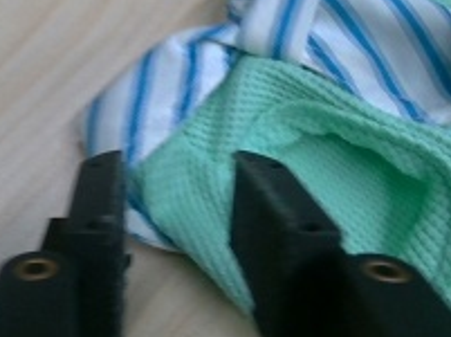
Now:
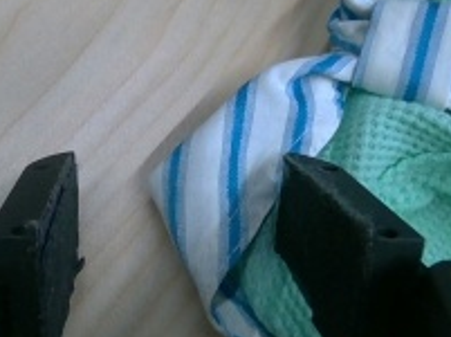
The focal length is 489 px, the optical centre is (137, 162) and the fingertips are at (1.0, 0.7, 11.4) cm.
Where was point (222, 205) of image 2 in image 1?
[124, 136]
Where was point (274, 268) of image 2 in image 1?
[167, 184]
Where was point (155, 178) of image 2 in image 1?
[81, 122]
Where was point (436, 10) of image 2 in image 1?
out of view
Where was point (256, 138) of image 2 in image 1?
[157, 86]
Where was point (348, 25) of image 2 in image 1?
[239, 2]
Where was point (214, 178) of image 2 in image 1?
[121, 117]
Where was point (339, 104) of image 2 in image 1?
[226, 62]
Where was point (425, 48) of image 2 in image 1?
[287, 18]
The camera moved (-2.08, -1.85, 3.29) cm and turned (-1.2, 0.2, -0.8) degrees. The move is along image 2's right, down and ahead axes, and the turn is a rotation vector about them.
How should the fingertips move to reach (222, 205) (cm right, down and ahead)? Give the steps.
Match in image 1: (124, 136)
Lens distortion: small
Corrected for the turn = (124, 136) rotated by (1.2, -0.2, 0.8) degrees = (123, 126)
Parallax in x = 123 − 222 = -99 px
Pixels from centre = 123 − 137 = -14 px
Depth = (focal length × move right − pixels from centre × move ahead) / parallax = (489 × (-2.08) − (-14) × 3.29) / (-99) = (-1017.12 − (-46.06)) / (-99) = -971.06 / (-99) = 9.8 cm
Right of the camera = (x − centre x) × depth / focal length = (222 − 137) × 9.8 / 489 = 1.7 cm
Down from the camera = (y − centre y) × depth / focal length = (205 − 162) × 9.8 / 489 = 0.9 cm
From the fingertips = (right, down, depth) − fingertips = (1.7, 0.9, 9.8) − (1.0, 0.7, 11.4) = (0.7, 0.2, -1.6) cm
Would the fingertips close on that exact spot? yes
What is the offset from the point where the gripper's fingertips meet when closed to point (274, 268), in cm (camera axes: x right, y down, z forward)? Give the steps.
Match in image 1: (167, 184)
Lens distortion: small
Corrected for the turn = (167, 184) rotated by (1.2, -0.2, 0.8) degrees = (165, 174)
Parallax in x = 165 − 274 = -109 px
Pixels from centre = 165 − 137 = 28 px
Depth = (focal length × move right − pixels from centre × move ahead) / parallax = (489 × (-2.08) − 28 × 3.29) / (-109) = (-1017.12 − 92.12) / (-109) = -1109.24 / (-109) = 10.2 cm
Right of the camera = (x − centre x) × depth / focal length = (274 − 137) × 10.2 / 489 = 2.9 cm
Down from the camera = (y − centre y) × depth / focal length = (268 − 162) × 10.2 / 489 = 2.2 cm
From the fingertips = (right, down, depth) − fingertips = (2.9, 2.2, 10.2) − (1.0, 0.7, 11.4) = (1.9, 1.5, -1.2) cm
Would the fingertips close on that exact spot? maybe
